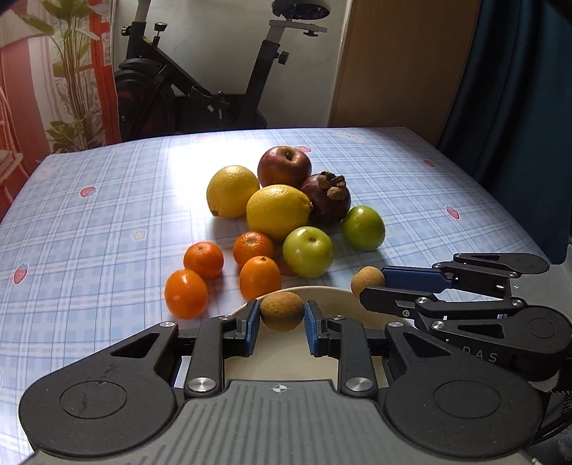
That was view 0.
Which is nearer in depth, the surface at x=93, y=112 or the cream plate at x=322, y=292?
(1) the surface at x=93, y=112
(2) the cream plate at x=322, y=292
2
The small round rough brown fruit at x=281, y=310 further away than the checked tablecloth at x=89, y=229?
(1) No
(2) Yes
1
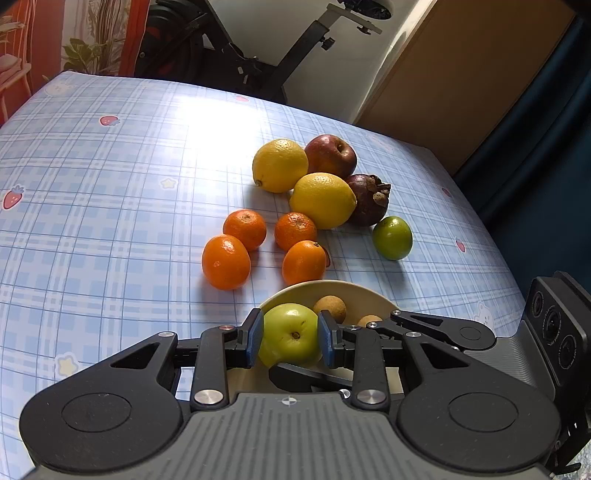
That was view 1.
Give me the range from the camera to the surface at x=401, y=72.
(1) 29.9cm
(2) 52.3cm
2
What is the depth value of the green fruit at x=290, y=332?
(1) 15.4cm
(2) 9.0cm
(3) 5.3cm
1
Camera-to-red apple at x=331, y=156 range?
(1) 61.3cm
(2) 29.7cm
2
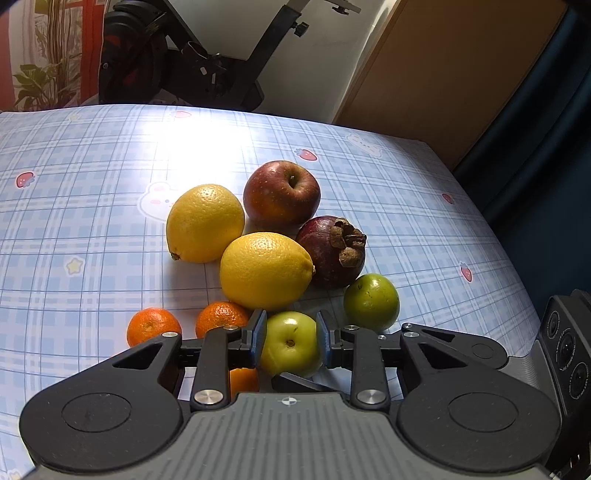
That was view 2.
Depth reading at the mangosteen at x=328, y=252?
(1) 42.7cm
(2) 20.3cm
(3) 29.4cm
2
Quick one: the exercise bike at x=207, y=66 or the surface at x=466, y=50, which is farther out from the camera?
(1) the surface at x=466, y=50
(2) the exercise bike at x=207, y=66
2
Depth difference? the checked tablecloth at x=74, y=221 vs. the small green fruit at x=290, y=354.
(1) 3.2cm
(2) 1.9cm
1
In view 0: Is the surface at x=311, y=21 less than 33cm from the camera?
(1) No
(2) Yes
1
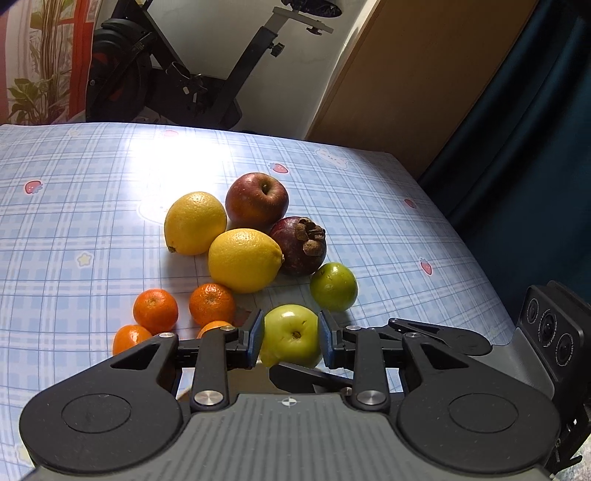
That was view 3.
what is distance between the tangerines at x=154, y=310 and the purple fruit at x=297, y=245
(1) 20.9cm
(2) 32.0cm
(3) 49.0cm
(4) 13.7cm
4
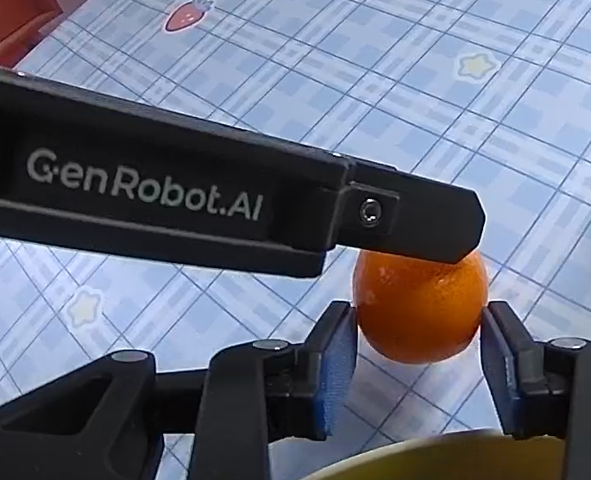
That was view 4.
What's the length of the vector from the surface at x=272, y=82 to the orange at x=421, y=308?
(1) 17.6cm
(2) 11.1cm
1
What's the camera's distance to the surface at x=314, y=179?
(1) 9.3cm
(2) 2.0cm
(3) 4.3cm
1
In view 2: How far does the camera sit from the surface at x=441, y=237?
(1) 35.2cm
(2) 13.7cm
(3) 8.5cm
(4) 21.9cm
1
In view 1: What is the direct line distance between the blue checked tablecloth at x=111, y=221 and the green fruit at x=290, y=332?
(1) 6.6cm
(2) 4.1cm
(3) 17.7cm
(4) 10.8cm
3
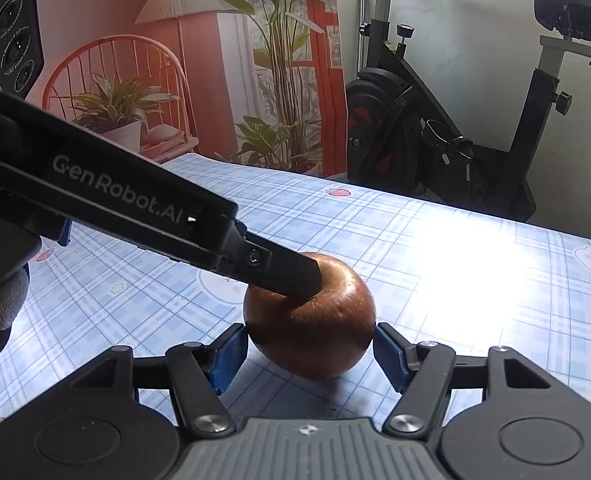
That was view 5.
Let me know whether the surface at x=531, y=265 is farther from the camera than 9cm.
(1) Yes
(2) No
1
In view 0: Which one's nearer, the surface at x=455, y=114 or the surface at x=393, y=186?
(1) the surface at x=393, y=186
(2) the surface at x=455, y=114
1
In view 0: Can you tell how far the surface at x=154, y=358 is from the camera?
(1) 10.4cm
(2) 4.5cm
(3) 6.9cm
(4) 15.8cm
3
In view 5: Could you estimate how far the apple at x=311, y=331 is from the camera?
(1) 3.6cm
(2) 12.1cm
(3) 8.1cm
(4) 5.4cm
2
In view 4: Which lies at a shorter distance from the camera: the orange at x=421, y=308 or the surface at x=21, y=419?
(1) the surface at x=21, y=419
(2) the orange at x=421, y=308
1
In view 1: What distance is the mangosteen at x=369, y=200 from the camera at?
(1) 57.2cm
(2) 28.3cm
2
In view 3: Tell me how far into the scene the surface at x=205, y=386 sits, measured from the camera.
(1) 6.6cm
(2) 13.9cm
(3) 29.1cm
1
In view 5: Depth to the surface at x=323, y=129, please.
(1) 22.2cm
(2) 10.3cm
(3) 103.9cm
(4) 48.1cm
3
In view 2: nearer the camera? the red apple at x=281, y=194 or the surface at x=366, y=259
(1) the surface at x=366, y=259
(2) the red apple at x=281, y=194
2
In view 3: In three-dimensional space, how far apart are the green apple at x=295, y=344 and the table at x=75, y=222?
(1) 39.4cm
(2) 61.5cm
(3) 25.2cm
3
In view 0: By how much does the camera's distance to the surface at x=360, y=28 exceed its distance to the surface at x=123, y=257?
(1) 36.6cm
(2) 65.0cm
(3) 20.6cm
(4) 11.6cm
3
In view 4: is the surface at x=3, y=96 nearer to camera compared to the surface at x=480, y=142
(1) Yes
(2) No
1
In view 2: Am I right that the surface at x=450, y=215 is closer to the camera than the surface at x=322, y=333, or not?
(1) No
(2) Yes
1
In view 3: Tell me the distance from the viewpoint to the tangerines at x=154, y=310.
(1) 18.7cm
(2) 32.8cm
1
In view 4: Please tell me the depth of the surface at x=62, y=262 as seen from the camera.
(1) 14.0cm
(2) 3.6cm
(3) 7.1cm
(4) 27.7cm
4
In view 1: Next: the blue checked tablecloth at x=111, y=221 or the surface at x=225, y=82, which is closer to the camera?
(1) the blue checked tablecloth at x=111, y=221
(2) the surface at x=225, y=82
1
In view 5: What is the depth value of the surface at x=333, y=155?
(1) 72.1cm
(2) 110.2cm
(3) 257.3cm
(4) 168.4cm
2
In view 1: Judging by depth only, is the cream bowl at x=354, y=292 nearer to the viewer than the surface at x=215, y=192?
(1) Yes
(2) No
1
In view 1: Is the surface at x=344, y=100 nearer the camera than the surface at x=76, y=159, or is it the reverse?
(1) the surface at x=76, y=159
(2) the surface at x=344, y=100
1
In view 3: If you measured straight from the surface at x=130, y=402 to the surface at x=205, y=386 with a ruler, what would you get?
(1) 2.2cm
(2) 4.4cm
1
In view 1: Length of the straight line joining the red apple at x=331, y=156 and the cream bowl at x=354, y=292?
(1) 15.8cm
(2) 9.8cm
1
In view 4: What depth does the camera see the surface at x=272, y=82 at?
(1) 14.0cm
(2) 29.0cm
2
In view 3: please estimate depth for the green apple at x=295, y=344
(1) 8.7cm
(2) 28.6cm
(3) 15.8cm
3
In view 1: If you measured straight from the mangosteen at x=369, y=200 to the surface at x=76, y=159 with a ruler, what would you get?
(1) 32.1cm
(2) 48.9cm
1
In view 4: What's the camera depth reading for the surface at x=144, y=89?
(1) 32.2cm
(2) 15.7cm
1
